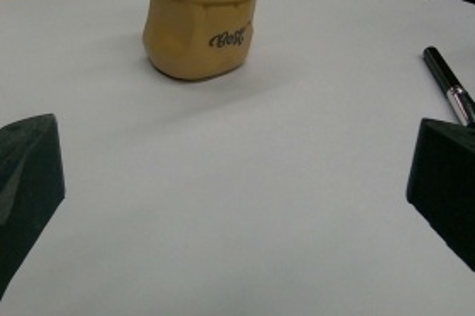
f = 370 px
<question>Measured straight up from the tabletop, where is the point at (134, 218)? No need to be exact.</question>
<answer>About 0 centimeters.</answer>
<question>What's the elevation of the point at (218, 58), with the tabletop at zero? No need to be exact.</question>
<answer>About 2 centimeters.</answer>
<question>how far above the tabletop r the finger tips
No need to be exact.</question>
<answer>About 7 centimeters.</answer>
